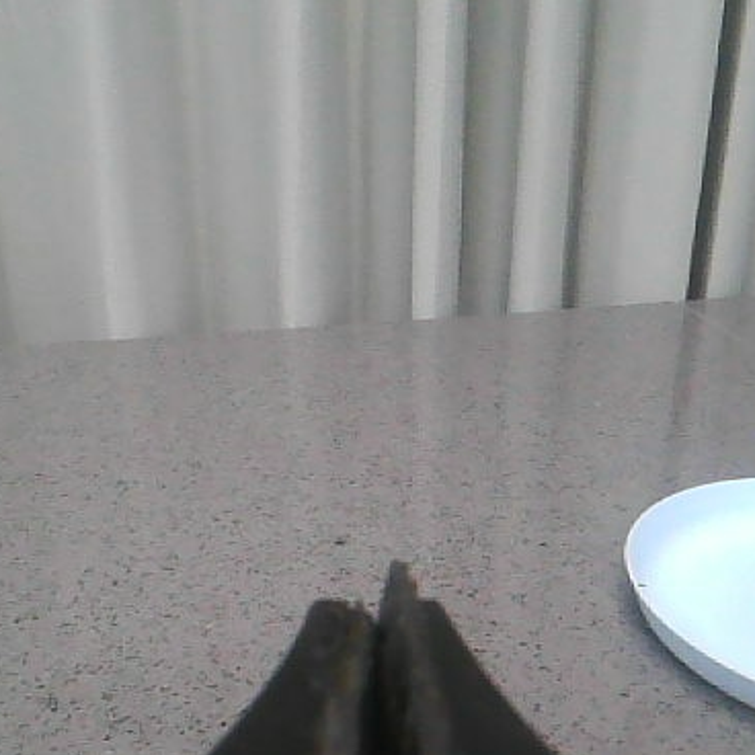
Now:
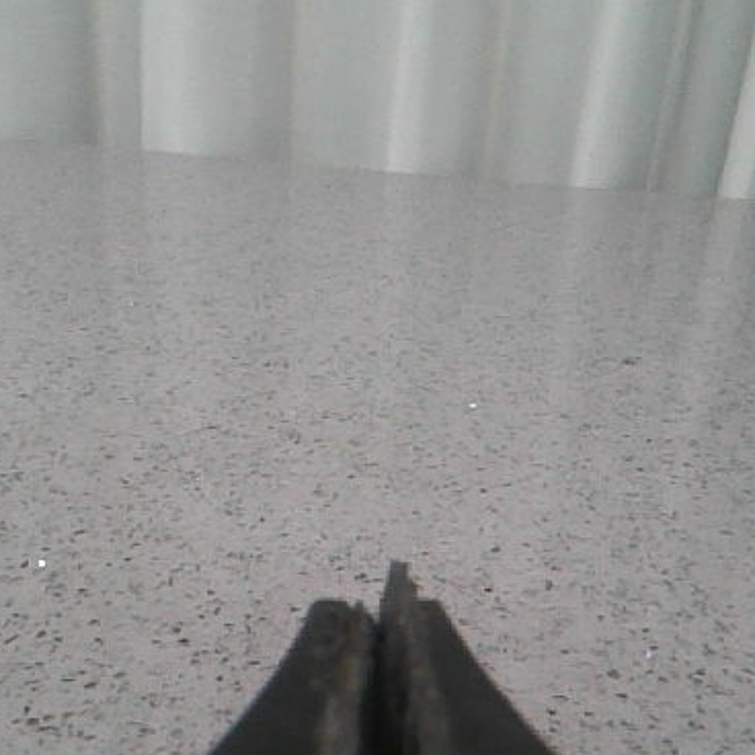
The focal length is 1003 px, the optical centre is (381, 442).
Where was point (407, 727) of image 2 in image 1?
on the gripper
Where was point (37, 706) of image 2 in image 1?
out of view
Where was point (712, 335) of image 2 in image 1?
[407, 495]
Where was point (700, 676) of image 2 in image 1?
out of view
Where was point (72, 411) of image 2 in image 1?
out of view
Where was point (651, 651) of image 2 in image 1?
out of view
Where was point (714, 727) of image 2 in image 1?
out of view
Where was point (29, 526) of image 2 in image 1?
out of view
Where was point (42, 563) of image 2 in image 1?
out of view
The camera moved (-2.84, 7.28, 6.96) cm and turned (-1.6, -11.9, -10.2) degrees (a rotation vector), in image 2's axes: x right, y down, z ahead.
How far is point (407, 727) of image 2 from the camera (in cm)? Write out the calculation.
Match in image 1: it moves with the camera, so can't triangulate
Depth by eye ≈ 9.4 cm
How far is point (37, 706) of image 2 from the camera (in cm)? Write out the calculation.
Match in image 1: out of view, so can't triangulate
Depth by eye ≈ 21.0 cm
